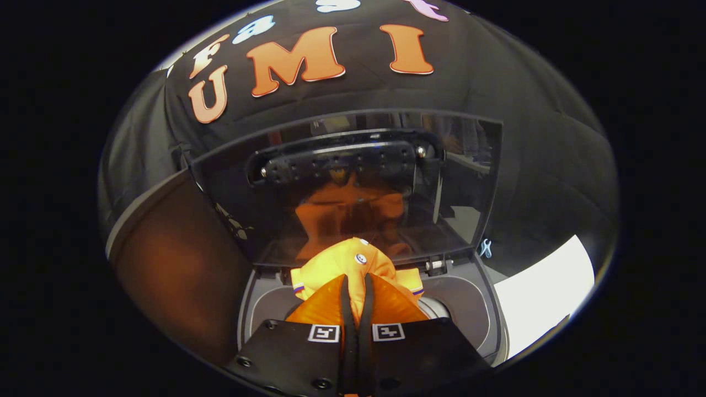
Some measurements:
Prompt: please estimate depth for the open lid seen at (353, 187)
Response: 180 mm from the camera.

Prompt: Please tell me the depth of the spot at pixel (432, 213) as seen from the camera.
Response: Approximately 210 mm.

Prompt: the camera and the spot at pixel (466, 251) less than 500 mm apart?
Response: Yes.

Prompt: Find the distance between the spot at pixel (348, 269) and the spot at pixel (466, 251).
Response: I'd say 223 mm.

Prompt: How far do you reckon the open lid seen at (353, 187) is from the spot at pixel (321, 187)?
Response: It comes to 32 mm.

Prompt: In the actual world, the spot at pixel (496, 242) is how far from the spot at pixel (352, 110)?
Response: My estimate is 1282 mm.

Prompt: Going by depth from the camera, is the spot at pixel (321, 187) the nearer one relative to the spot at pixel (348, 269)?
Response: No.

